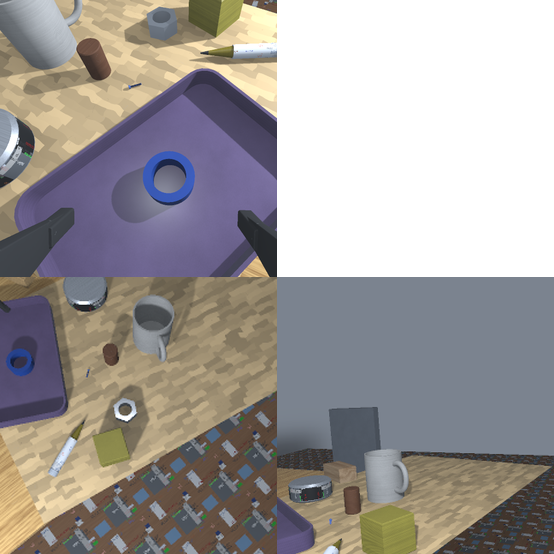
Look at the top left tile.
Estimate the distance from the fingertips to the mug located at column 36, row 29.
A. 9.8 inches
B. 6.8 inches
A
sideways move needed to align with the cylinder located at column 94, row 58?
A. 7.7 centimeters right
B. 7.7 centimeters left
B
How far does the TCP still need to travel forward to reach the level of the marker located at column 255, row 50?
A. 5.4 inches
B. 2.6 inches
A
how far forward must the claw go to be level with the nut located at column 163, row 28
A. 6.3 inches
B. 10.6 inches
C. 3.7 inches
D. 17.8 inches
A
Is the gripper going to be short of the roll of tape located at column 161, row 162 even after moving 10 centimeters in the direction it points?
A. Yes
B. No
B
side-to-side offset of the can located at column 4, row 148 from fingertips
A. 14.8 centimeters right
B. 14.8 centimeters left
B
